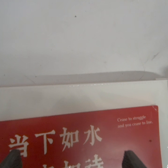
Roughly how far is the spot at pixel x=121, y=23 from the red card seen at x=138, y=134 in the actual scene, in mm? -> 99 mm
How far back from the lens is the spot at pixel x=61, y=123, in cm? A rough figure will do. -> 12 cm
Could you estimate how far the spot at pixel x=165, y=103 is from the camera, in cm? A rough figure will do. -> 16 cm
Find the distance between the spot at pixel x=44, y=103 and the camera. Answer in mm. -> 124 mm
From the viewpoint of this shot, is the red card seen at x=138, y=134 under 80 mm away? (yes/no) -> No
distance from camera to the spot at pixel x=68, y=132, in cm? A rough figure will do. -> 12 cm
